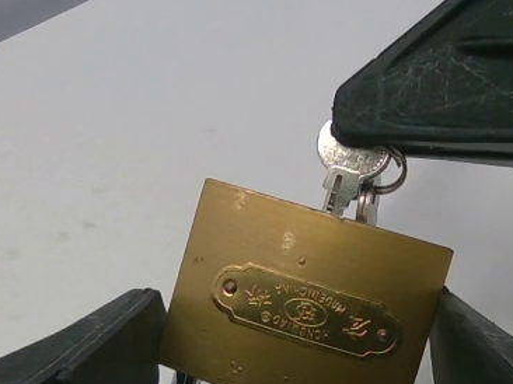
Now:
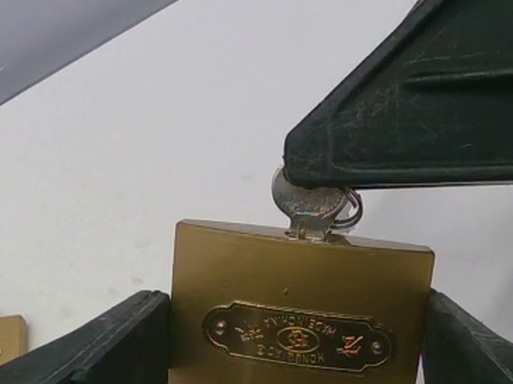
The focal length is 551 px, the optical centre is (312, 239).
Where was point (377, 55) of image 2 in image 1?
moved
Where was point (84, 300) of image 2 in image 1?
[33, 242]
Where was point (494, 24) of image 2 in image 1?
moved
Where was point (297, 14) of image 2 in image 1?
out of view
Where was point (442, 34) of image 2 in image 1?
moved
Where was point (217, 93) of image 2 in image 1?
[190, 53]
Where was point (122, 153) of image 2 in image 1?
[87, 105]
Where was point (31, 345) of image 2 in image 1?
out of view
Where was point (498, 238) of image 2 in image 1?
[462, 196]
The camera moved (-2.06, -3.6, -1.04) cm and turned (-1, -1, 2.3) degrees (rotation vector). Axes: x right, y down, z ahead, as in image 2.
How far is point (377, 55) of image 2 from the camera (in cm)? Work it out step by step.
In image 1: it moved, so can't triangulate
Depth ≈ 12.5 cm
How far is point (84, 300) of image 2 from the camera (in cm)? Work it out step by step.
In image 1: (33, 242)
Lens distortion: small
Without the rotation = (33, 242) rotated by (1, 1, -2.3) degrees = (45, 243)
Disparity in y = 243 - 300 = -57 px
Pixels from centre = 243 - 239 = 4 px
Depth = (focal length * move down - pixels from centre * move ahead) / disparity = (551 * (-3.6) - 4 * (-1.04)) / (-57) = (-1983.6 - (-4.16)) / (-57) = -1979.44 / (-57) = 34.7 cm
